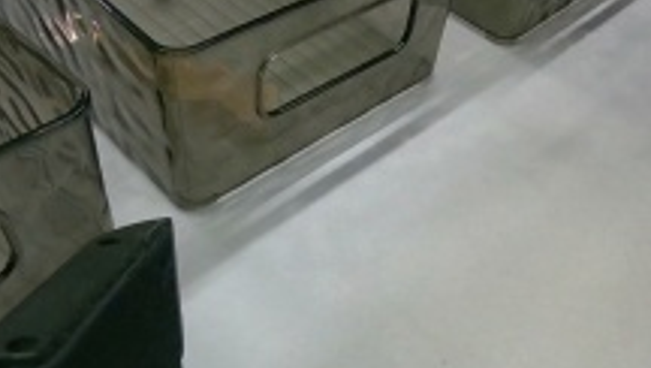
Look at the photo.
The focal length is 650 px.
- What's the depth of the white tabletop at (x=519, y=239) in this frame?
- 25.9 centimeters
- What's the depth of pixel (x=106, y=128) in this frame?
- 27.4 centimeters
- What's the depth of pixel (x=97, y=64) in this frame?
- 24.7 centimeters
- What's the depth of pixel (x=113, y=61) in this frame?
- 23.4 centimeters
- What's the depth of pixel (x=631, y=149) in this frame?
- 30.3 centimeters
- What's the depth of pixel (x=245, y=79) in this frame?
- 22.7 centimeters
